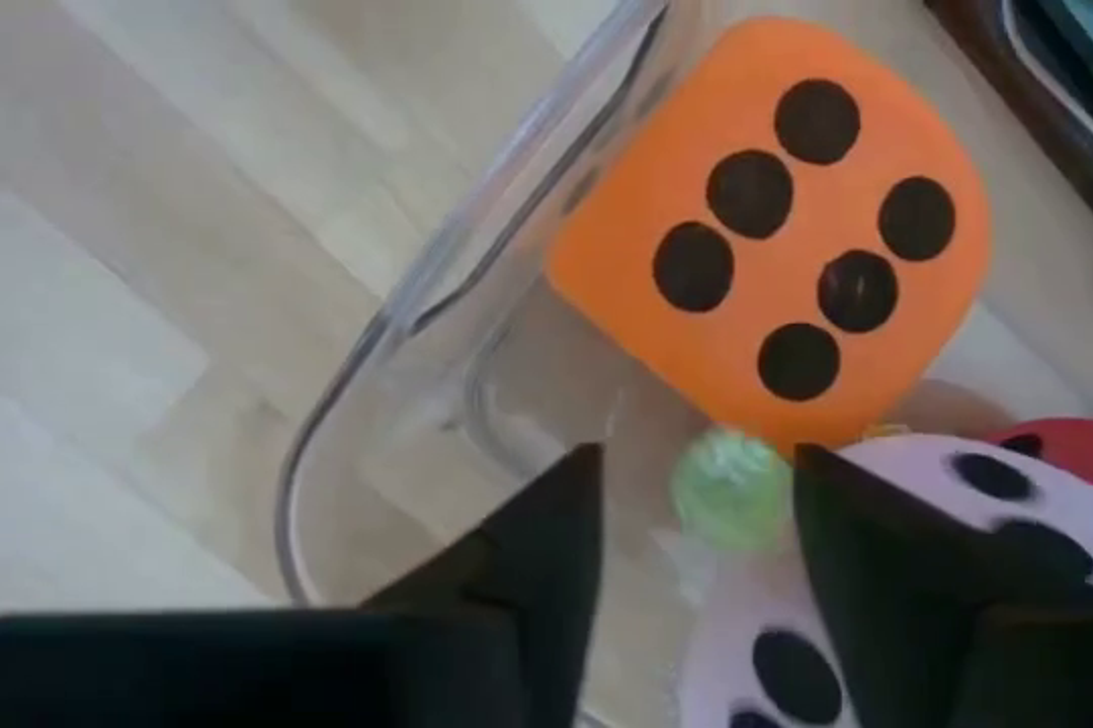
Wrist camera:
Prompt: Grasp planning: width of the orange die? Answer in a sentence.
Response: Edge to edge, the orange die spans 3.0in.

